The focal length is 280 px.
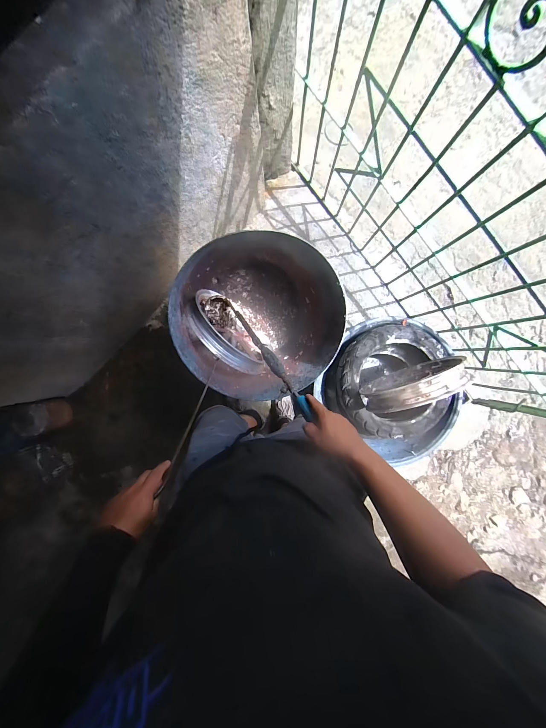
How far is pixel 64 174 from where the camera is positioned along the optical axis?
571mm

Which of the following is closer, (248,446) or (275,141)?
(248,446)

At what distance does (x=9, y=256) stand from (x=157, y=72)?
0.481 m

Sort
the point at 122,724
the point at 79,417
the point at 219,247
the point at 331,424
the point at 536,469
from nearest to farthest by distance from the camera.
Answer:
the point at 122,724
the point at 331,424
the point at 219,247
the point at 79,417
the point at 536,469

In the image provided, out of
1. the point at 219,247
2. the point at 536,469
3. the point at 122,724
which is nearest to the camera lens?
the point at 122,724

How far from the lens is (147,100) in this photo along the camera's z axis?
0.572 meters

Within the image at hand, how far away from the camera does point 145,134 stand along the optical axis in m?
0.628

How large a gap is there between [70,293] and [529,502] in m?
2.541

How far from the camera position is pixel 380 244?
1.493 m

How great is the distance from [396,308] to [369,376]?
1.233 ft

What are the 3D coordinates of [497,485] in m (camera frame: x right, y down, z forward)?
(1.334, 0.722, 1.672)

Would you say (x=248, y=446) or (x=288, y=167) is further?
(x=288, y=167)

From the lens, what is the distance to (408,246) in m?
1.513

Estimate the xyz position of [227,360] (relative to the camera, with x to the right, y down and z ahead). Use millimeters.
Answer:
(-154, -11, 956)

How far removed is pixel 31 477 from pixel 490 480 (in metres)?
2.395

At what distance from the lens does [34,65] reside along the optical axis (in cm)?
44.6

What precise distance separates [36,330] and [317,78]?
178.5cm

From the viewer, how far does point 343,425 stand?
0.517 meters

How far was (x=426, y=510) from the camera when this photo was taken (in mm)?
403

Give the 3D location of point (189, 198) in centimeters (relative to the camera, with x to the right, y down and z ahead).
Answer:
(-27.2, -53.7, 91.3)

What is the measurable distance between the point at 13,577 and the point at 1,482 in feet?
1.919

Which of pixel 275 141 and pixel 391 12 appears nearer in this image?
pixel 275 141

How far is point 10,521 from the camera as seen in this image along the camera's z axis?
1298mm
